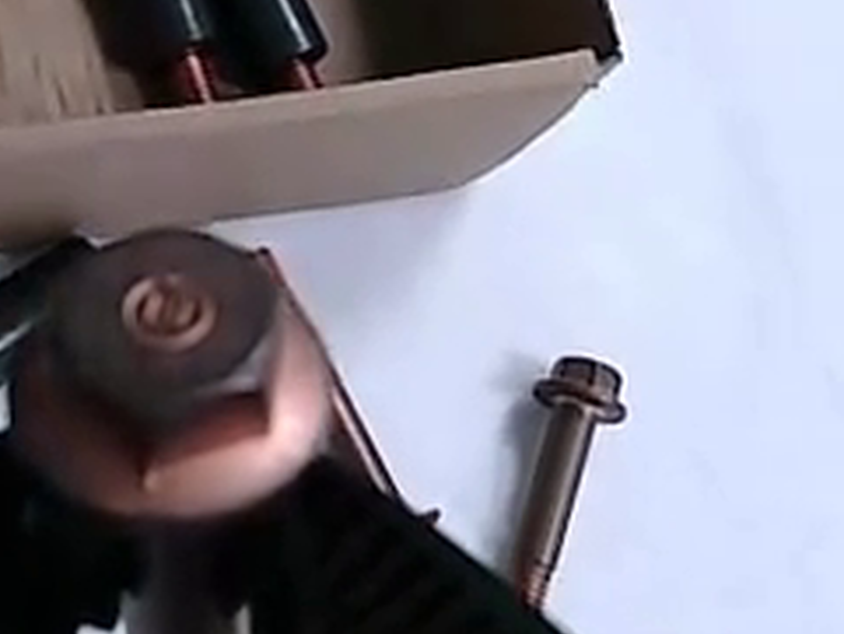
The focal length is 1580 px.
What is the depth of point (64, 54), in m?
0.342
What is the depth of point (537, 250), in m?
0.358
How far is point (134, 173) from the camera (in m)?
0.294
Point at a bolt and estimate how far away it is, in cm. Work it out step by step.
Position in the image: (579, 397)
Endpoints: (512, 556), (595, 363)
Span in the image = √((595 - 512)² + (556 - 363)²) = 210 px
True span ≈ 4.4 cm
Distance from the camera = focal length · true span / span in the image = 1580 · 4.4 / 210 = 33.1 cm
